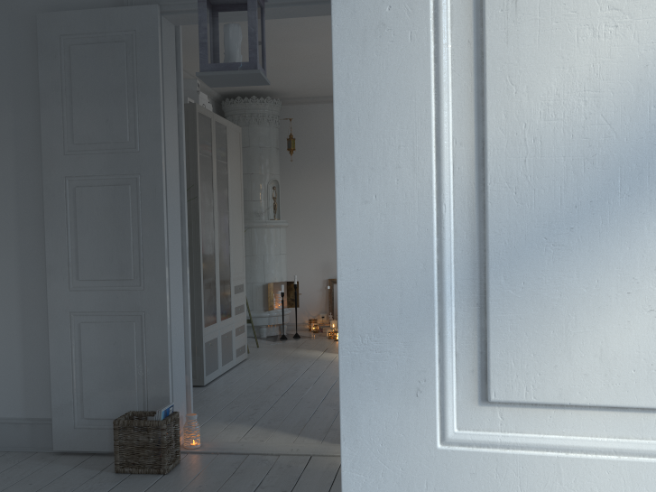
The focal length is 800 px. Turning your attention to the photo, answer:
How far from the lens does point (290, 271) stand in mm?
9820

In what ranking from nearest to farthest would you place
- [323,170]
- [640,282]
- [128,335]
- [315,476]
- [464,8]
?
[640,282], [464,8], [315,476], [128,335], [323,170]

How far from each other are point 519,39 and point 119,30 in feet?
11.8

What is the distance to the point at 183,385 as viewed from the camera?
4407 mm

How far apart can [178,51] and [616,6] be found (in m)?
3.86

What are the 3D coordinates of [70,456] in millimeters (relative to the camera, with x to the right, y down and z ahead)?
(-1373, 1122, 4203)

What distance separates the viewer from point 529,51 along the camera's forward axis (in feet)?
3.02

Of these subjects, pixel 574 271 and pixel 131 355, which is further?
pixel 131 355

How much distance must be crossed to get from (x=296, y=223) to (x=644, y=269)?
8.95 m

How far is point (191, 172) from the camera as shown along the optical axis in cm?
611

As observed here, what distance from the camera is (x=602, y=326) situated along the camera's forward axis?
90cm

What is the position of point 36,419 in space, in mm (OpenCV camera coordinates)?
(-1603, 952, 4331)

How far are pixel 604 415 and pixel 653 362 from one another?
0.08 meters

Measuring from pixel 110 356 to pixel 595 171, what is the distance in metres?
3.65

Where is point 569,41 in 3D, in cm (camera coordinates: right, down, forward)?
(27, -23, 91)

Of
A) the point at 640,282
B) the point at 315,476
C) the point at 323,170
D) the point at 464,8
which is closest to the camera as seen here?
the point at 640,282

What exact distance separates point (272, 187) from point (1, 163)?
204 inches

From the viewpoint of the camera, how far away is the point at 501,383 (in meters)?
0.93

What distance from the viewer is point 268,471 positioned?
3.87m

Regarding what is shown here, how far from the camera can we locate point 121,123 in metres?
4.16

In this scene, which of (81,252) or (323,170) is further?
(323,170)

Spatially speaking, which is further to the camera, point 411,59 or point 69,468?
point 69,468

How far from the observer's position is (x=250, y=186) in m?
9.14
